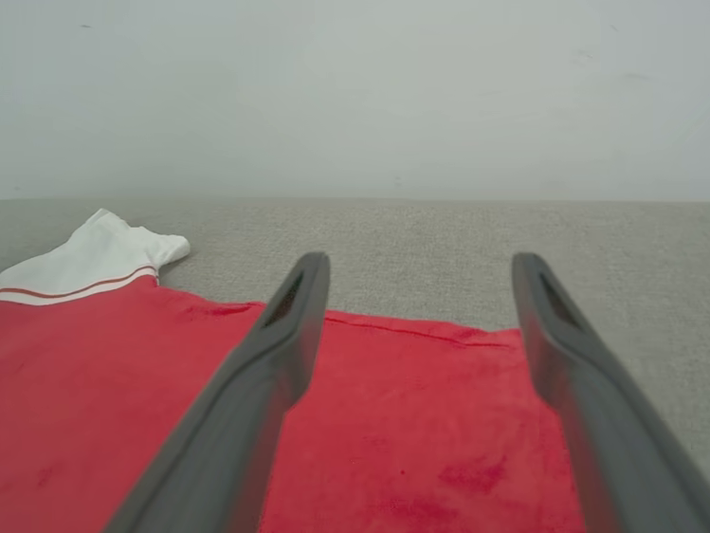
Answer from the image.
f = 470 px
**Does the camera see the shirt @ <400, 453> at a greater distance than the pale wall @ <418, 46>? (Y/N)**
N.

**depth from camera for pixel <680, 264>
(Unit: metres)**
0.289 m.

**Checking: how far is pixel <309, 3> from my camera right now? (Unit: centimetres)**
49.9 cm.

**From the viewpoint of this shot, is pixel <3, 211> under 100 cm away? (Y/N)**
Y.

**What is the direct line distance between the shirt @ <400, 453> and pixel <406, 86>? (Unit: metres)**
0.428 m.

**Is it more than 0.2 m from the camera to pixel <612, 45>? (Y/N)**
Y.

